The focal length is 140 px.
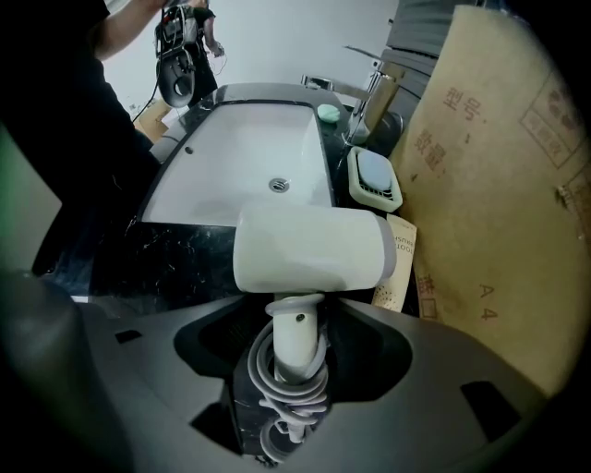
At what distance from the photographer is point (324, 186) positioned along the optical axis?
221mm

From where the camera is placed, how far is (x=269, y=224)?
0.250 ft

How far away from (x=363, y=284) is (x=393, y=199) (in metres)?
0.170

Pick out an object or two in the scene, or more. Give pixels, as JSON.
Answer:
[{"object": "black worktop", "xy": [162, 264]}, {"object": "basin", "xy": [240, 156]}]

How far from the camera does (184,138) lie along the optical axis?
223 millimetres

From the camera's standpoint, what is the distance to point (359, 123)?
20.0cm

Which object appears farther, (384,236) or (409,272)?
(409,272)

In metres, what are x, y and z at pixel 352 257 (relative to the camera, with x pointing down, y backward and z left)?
(0.014, -0.077, -0.034)

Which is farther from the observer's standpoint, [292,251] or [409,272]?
[409,272]

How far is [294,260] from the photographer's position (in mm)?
73

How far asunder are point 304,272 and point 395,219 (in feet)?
0.600

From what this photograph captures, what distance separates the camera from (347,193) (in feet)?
0.668

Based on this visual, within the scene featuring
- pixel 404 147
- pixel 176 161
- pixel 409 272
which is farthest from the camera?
pixel 176 161

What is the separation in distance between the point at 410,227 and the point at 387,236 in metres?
0.130

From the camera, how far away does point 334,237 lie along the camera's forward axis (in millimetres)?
79

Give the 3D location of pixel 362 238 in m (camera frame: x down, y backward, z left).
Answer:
(0.004, -0.081, -0.042)

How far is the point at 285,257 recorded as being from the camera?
73 mm

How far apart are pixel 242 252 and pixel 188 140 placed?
1.134 feet
